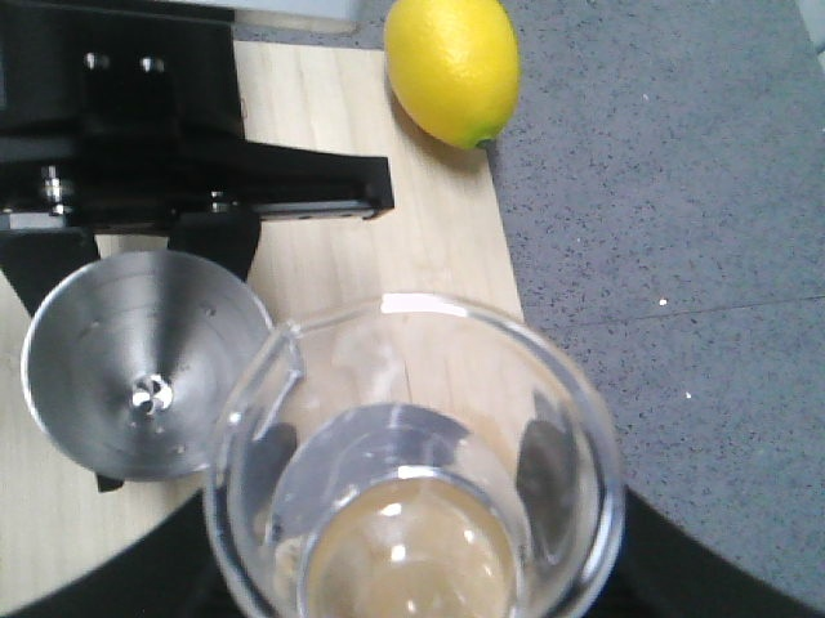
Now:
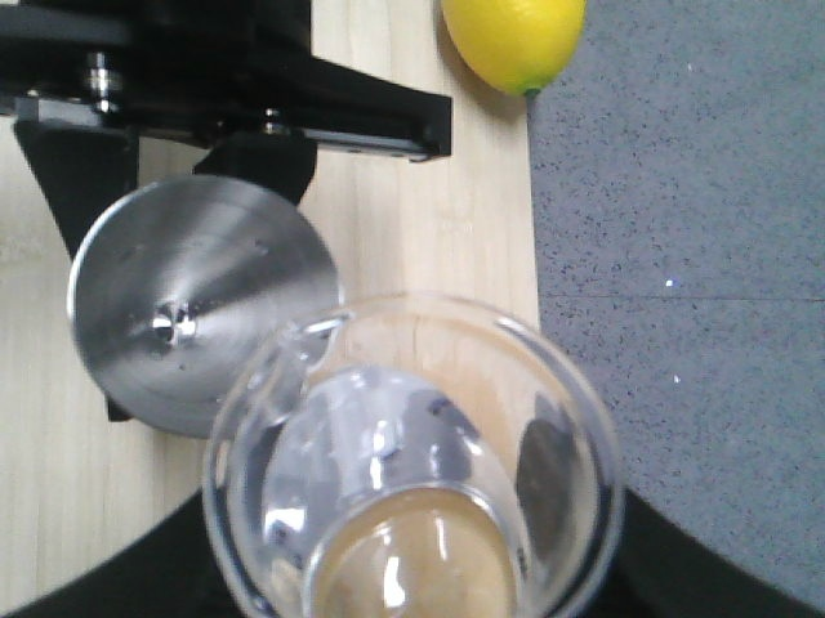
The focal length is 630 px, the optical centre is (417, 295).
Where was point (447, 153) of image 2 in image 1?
[391, 206]
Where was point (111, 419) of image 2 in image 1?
[102, 490]
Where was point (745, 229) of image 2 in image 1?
[732, 239]
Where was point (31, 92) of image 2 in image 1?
[6, 209]
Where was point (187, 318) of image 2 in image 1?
[164, 389]
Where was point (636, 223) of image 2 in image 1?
[617, 248]
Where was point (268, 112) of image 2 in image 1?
[213, 194]
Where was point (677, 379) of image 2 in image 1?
[689, 395]
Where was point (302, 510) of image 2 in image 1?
moved
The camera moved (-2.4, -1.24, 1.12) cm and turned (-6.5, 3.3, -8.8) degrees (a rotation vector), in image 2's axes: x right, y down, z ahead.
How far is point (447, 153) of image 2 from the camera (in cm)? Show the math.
In image 1: (391, 206)
Lens distortion: small
Corrected for the turn = (391, 206) rotated by (6.5, -3.3, 8.8) degrees = (374, 126)
Parallax in x = 374 - 447 = -73 px
Pixels from centre = 374 - 417 = -43 px
Depth = (focal length * move right - pixels from centre * move ahead) / parallax = (630 * (-2.4) - (-43) * 1.12) / (-73) = (-1512 - (-48.16)) / (-73) = -1463.84 / (-73) = 20.1 cm
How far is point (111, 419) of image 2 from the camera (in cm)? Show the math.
In image 1: (102, 490)
Lens distortion: small
Corrected for the turn = (102, 490) rotated by (6.5, -3.3, 8.8) degrees = (42, 366)
Parallax in x = 42 - 111 = -69 px
Pixels from centre = 42 - 417 = -375 px
Depth = (focal length * move right - pixels from centre * move ahead) / parallax = (630 * (-2.4) - (-375) * 1.12) / (-69) = (-1512 - (-420)) / (-69) = -1092 / (-69) = 15.8 cm
